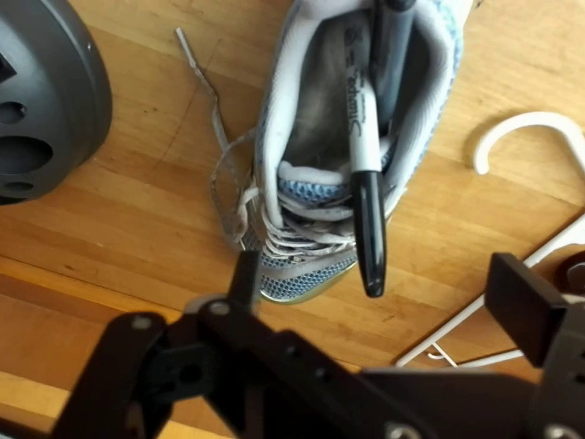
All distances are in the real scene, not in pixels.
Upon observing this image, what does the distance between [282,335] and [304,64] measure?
0.401 feet

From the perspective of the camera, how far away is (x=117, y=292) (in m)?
0.460

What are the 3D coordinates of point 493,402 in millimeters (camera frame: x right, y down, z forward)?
(39, 36, 87)

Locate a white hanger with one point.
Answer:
(584, 228)

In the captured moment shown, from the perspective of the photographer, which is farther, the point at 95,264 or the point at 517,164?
the point at 95,264

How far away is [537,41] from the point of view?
240 millimetres

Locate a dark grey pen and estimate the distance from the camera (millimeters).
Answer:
[394,58], 157 millimeters

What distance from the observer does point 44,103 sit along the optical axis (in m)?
0.250

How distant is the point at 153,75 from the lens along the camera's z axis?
29.0 centimetres

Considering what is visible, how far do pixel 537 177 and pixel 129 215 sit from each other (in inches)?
12.35

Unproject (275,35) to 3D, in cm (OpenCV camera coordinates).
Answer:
(-1.0, -10.7, 26.0)

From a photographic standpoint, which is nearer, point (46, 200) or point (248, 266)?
point (248, 266)

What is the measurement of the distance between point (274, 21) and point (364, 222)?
145 mm

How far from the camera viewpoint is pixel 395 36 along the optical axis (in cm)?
14.8

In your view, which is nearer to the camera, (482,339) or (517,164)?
(517,164)

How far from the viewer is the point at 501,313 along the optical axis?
15.3cm

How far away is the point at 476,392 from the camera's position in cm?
9.0

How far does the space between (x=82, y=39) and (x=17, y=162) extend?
3.32 inches

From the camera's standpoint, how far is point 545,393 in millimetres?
79

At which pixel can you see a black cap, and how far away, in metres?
(370, 224), 0.172 metres
